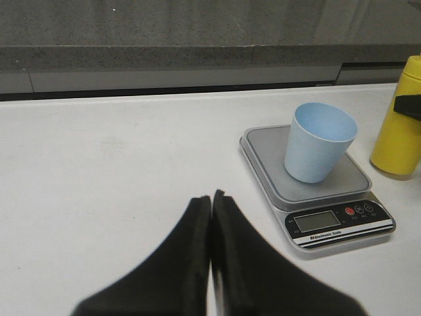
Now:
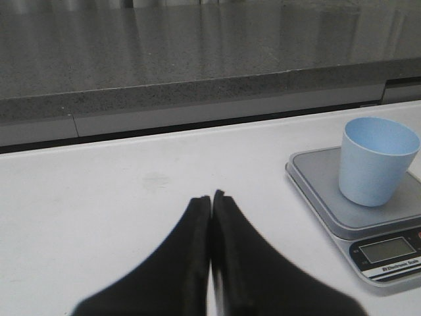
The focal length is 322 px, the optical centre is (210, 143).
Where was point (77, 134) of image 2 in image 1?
[33, 90]
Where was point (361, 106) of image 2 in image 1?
[317, 86]
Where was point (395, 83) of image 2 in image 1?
[349, 66]
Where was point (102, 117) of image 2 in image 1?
[60, 74]
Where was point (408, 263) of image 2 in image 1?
[332, 234]
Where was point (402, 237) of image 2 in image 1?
[331, 211]
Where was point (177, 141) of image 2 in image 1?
[137, 106]
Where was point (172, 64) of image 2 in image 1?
[136, 24]
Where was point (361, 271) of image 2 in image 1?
[292, 239]
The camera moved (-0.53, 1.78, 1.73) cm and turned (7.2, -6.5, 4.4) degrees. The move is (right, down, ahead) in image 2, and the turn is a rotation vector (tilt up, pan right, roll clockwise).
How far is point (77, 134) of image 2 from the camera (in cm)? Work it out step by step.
In image 1: (33, 90)
Lens distortion: small
With the camera's turn undone = (33, 90) rotated by (-7.2, 6.5, -4.4) degrees = (78, 144)
Shift in y = 144 − 134 = 10 px
Pixels from centre = 144 − 143 = 1 px
Depth = (focal length × move down − pixels from centre × move ahead) ÷ shift = (322 × 1.78 − 1 × 1.73) ÷ 10 = (573.16 − 1.73) ÷ 10 = 571.43 ÷ 10 = 57.1 cm
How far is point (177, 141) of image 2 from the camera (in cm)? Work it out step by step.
In image 1: (137, 106)
Lens distortion: small
With the camera's turn undone = (137, 106) rotated by (-7.2, 6.5, -4.4) degrees = (174, 151)
Shift in y = 151 − 141 = 10 px
Pixels from centre = 151 − 143 = 8 px
Depth = (focal length × move down − pixels from centre × move ahead) ÷ shift = (322 × 1.78 − 8 × 1.73) ÷ 10 = (573.16 − 13.84) ÷ 10 = 559.32 ÷ 10 = 55.9 cm
